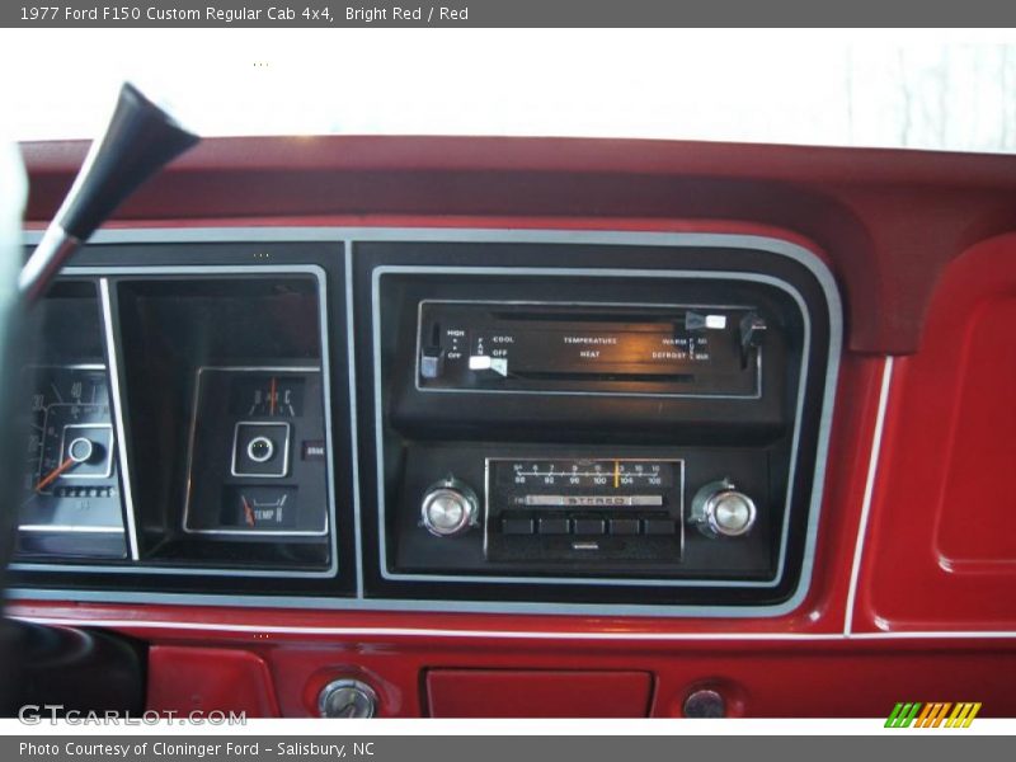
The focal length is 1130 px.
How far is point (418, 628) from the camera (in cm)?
61.4
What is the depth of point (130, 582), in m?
0.622
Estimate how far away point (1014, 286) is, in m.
0.570
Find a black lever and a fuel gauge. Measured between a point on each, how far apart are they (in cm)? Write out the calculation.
Black lever: pixel (107, 182), depth ≈ 41.8 cm
Fuel gauge: pixel (267, 395), depth ≈ 65.0 cm
Offset in the image plane ≈ 8.3 cm
Depth offset = 65.0 - 41.8 = 23.2 cm
Straight-line distance = √(offset in the image plane² + depth offset²) = √(8.3² + 23.2²) = 24.6 cm
